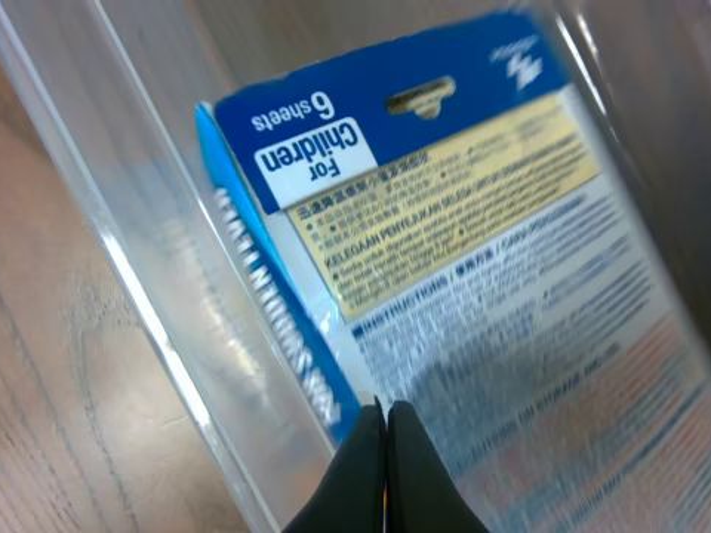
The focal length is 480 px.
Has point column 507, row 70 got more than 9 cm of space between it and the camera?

yep

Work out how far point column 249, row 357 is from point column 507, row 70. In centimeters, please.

~13.7 cm

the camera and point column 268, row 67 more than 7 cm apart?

yep

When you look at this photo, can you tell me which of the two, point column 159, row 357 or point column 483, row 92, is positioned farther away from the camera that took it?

point column 159, row 357

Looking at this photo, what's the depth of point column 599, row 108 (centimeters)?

~16.5 cm

